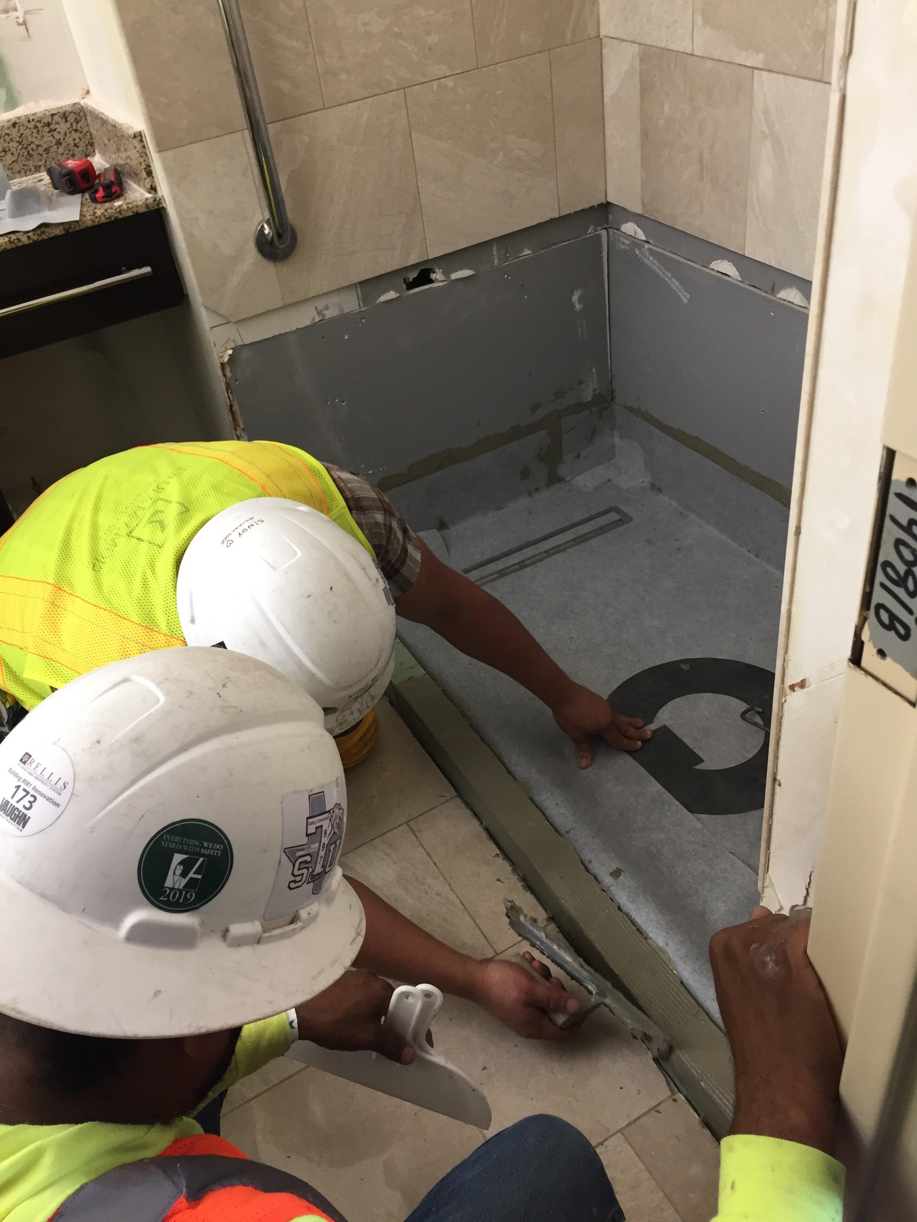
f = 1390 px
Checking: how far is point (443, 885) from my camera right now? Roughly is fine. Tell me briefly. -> Depth: 6 feet.
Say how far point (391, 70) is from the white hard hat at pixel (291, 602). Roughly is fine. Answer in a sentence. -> The distance is about 4 feet.
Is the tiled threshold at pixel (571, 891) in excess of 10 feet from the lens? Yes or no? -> No
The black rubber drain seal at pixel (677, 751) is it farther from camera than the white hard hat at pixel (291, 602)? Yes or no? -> Yes
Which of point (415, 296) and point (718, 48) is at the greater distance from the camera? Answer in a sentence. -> It would be point (415, 296).
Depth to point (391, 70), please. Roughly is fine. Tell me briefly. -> About 7 feet from the camera.
